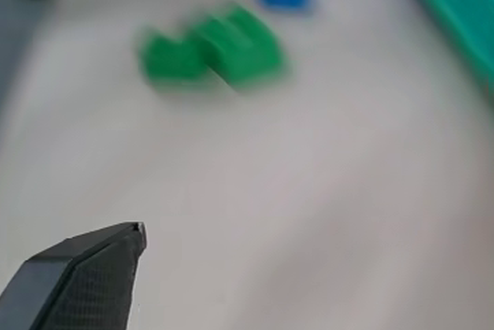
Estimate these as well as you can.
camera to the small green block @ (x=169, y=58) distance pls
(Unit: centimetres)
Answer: approximately 26.1 centimeters
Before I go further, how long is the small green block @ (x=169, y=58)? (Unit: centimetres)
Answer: approximately 3.0 centimeters
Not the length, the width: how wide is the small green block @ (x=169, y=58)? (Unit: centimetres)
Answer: approximately 2.0 centimeters
